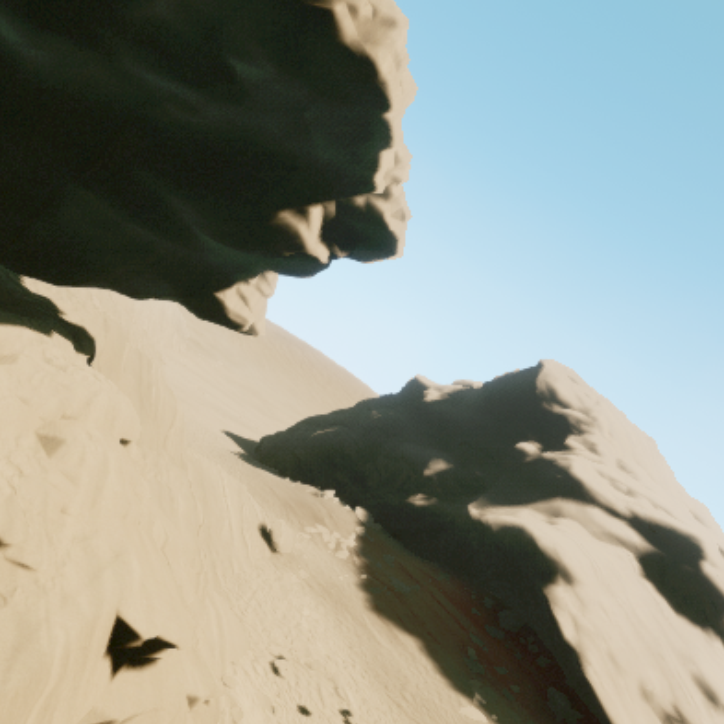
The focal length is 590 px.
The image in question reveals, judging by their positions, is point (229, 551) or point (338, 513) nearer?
point (229, 551)

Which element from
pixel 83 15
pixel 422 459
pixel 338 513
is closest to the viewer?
pixel 83 15

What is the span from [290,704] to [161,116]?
661 inches

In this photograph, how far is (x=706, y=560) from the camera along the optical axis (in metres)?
35.0

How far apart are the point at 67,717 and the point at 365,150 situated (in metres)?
9.87

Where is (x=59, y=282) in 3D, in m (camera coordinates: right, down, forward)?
(-7.88, -2.03, 14.88)

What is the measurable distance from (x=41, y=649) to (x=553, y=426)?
46.9 m

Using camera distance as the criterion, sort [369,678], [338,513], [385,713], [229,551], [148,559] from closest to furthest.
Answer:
[148,559], [385,713], [369,678], [229,551], [338,513]

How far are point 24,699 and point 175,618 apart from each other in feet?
10.1

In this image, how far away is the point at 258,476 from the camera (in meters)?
40.2

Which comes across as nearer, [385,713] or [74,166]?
[74,166]

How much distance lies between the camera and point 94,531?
8310 millimetres

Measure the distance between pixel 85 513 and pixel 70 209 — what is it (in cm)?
692

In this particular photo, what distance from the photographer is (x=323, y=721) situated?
18.1m

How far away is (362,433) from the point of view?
51.2 meters

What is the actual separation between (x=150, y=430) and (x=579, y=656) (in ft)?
69.3

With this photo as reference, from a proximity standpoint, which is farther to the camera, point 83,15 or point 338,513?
point 338,513

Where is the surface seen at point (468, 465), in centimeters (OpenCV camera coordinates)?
(791, 788, 4475)

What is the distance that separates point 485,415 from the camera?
50718 mm

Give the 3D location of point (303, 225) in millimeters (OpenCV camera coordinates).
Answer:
(-1291, -2879, 12643)

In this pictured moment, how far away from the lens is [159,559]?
1064 centimetres

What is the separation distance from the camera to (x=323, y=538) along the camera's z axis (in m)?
34.4

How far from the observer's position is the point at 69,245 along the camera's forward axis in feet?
44.2
